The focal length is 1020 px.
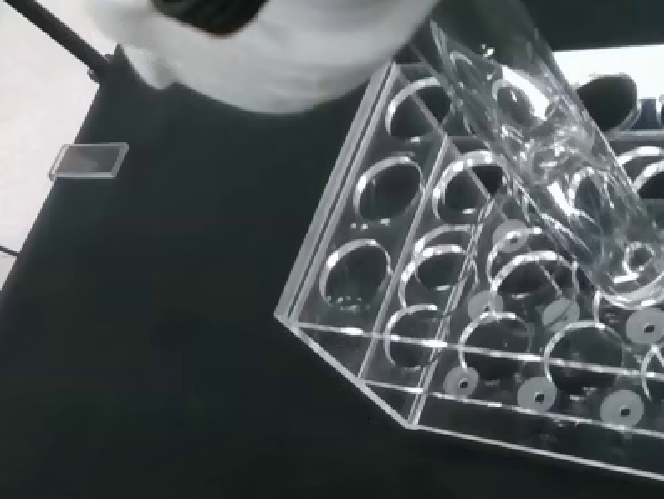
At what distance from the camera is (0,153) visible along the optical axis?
6.207 feet

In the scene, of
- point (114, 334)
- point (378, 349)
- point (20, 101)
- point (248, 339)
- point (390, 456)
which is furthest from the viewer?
point (20, 101)

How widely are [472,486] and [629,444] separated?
1.73 inches

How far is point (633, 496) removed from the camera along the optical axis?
26.3 centimetres

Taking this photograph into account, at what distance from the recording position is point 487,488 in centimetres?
28.4

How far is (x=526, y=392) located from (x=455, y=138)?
0.241 feet

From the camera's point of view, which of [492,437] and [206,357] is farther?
[206,357]

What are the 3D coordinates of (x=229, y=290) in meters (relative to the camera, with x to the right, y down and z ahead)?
(-0.038, 0.015, 0.376)

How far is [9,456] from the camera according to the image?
390 mm

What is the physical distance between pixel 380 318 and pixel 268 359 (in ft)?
0.288

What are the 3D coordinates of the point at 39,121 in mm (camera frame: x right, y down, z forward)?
(-543, -238, 1881)

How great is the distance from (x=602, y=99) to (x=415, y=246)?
6.0 cm

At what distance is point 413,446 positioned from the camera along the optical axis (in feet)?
0.991

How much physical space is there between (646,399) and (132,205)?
239 millimetres

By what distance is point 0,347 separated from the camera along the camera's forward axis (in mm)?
428

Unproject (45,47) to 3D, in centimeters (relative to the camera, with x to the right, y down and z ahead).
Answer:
(-56.4, -39.8, 201.0)

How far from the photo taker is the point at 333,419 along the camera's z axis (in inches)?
12.66

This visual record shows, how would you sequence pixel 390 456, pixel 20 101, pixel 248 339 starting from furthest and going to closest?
pixel 20 101
pixel 248 339
pixel 390 456

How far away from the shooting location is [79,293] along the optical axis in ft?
1.380

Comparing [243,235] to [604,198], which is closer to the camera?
[604,198]

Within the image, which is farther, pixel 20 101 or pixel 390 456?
pixel 20 101

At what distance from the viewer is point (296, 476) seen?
1.043ft

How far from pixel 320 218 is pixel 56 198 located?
0.240 metres
